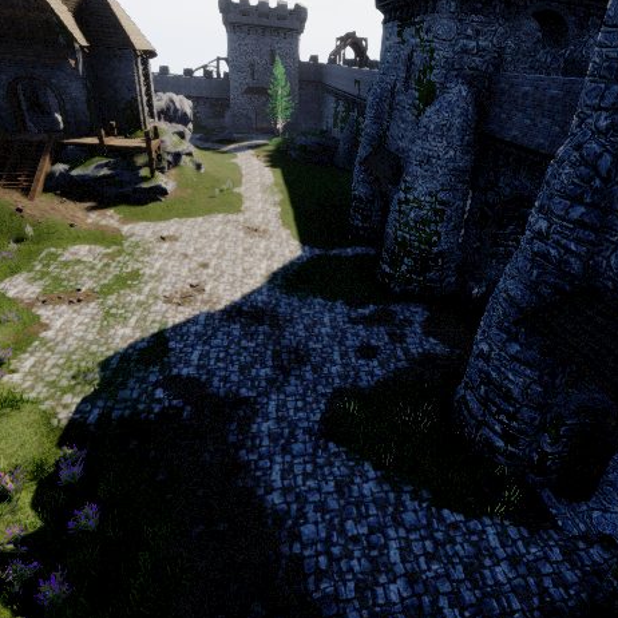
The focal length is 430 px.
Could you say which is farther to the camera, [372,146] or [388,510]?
[372,146]

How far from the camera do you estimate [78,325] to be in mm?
18645

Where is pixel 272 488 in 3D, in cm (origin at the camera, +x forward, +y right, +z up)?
(1238, -95, -502)

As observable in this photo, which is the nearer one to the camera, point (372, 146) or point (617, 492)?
point (617, 492)

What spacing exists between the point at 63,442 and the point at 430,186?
1770 centimetres

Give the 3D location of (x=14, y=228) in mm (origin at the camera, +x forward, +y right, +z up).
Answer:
(25636, -16200, 4570)

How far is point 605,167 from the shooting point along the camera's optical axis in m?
9.13

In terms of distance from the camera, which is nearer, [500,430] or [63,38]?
[500,430]

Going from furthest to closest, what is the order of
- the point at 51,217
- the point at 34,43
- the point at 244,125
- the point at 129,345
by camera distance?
the point at 244,125 → the point at 34,43 → the point at 51,217 → the point at 129,345

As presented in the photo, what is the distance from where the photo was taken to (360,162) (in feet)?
90.8

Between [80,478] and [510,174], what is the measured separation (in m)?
19.5

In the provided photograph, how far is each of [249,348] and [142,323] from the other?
483 centimetres

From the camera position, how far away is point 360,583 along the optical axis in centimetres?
1017

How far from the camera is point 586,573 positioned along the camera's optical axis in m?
10.3

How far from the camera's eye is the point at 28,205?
2719 cm

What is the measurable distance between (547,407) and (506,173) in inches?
456

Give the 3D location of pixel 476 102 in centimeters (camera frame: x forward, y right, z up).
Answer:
(1928, 804, 985)

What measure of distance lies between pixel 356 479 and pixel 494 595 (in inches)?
173

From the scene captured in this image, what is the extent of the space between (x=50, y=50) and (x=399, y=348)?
3021cm

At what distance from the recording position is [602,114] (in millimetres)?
9197

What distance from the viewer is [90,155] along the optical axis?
101ft

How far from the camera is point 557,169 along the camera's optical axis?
10197 millimetres

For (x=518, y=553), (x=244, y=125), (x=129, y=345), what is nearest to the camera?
(x=518, y=553)
